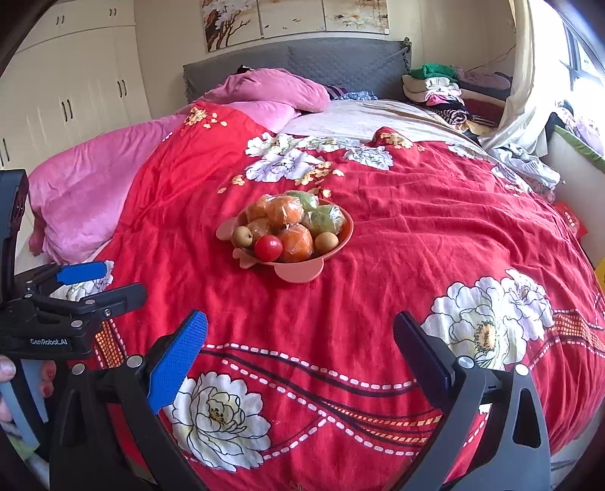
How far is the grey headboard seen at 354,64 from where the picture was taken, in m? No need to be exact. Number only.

1.46

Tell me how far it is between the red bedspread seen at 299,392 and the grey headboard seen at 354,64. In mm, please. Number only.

2180

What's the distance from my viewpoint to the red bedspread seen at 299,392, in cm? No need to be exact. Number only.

15

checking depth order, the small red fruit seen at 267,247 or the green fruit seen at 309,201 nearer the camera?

small red fruit

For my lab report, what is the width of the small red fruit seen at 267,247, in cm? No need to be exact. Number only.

3

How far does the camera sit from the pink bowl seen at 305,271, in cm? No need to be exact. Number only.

22

